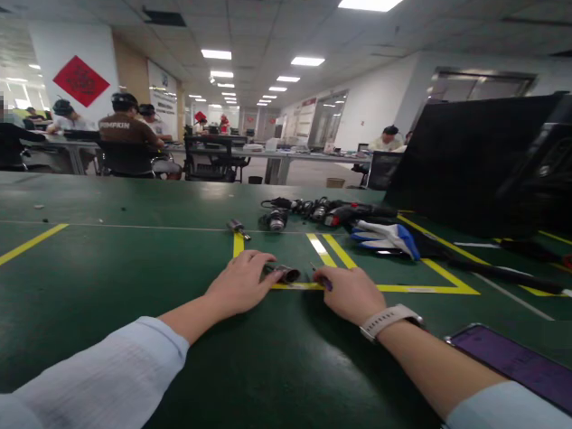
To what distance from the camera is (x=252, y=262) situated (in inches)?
14.71

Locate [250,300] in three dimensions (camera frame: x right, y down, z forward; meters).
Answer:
(-0.044, 0.140, 0.326)

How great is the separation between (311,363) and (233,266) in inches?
7.00

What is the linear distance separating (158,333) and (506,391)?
0.287 meters

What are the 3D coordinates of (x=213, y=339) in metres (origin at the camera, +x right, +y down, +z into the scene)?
(-0.083, 0.192, 0.295)

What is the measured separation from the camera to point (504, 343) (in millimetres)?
356

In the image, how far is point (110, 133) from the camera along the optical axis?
2384 mm

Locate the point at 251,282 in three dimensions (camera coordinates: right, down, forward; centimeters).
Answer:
(-4.3, 11.2, 33.6)

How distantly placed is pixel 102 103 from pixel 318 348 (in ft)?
22.784

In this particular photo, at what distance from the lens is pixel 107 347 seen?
19.8 centimetres

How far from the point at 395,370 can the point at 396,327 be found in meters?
0.055

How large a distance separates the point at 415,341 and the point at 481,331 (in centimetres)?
15.2

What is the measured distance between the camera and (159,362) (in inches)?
8.24

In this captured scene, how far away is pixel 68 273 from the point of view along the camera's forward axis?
1093 millimetres

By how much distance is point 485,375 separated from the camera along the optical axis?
0.832ft

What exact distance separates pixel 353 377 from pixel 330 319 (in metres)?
0.094

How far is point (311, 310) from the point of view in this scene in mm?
366

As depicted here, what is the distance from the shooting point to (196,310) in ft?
0.918
